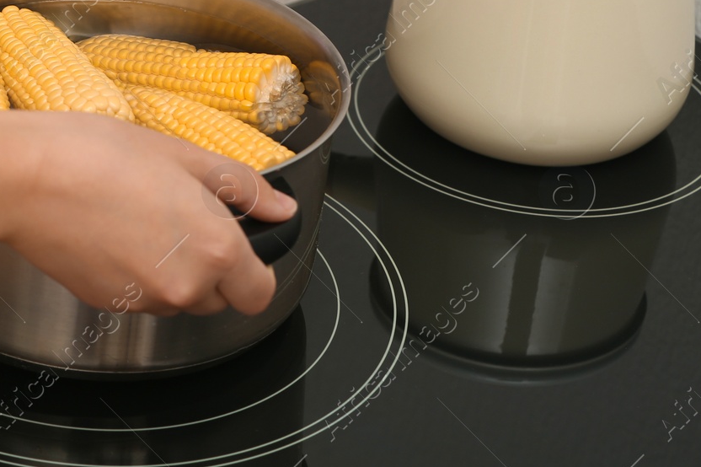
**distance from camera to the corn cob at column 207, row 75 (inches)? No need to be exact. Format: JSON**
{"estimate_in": 40}

